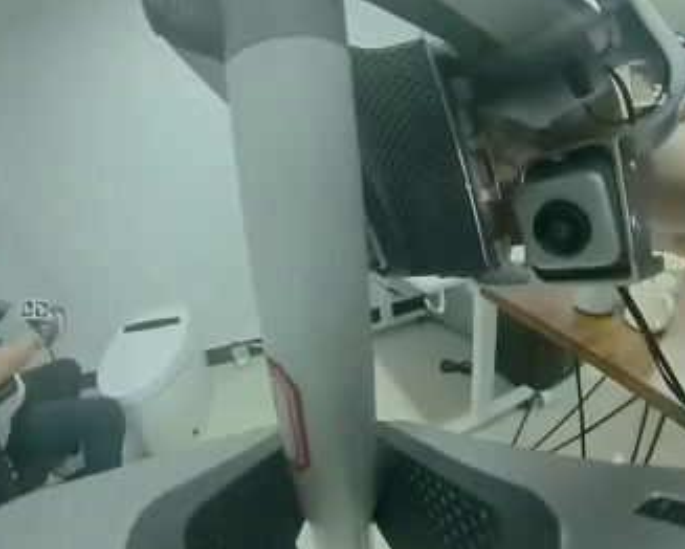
**What is the distance between the camera and the point at (101, 214)?**
4.9 feet.

**Where along the depth axis is the point at (170, 63), counting from the camera?**
Roughly 4.4 feet.

**The point at (459, 424) and the point at (130, 323): which one is nearer to the camera?**
The point at (459, 424) is closer.

**Now find how far the point at (130, 323) is from the point at (170, 63).**
About 4.6 feet.

**When you look at this photo, can you tell me which of the two, the point at (109, 130) or the point at (139, 304), is positioned farther away from the camera that took it?**
The point at (139, 304), it's more distant.

**What's the camera depth reading for the point at (80, 40)?**
I'd estimate 3.8 feet.

**Now find how far the point at (101, 214) is from the point at (109, 130).**
Just about 1.5 feet.

